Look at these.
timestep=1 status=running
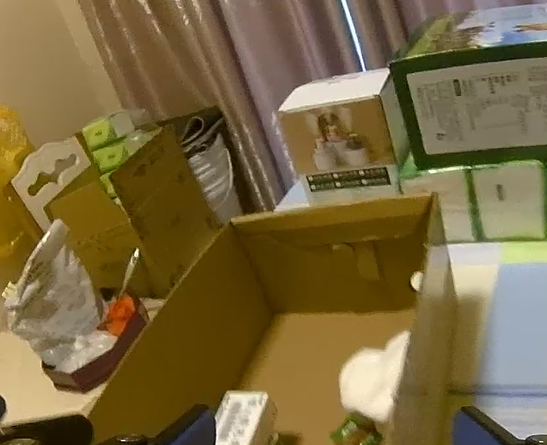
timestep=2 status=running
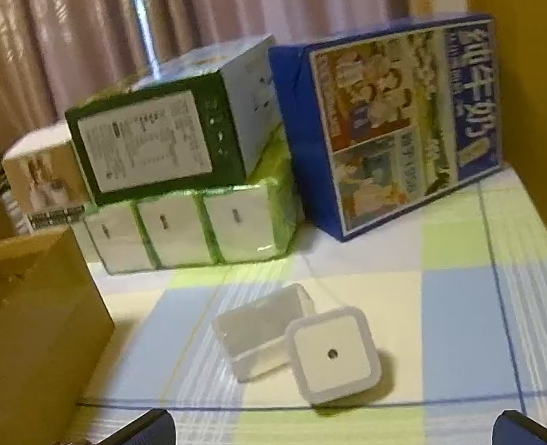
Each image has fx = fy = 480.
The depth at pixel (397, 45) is 51.1 centimetres.
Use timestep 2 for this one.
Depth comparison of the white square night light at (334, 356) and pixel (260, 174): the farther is pixel (260, 174).
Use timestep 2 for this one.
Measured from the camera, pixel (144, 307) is 54.2 centimetres away.
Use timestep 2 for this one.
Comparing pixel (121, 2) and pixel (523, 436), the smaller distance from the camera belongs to pixel (523, 436).
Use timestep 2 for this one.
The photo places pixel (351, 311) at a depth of 36.4 centimetres.
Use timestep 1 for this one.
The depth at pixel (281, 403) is 43.2 centimetres.
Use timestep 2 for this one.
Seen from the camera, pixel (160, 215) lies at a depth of 56.8 centimetres.
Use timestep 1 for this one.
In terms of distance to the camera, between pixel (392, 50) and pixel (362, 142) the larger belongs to pixel (392, 50).
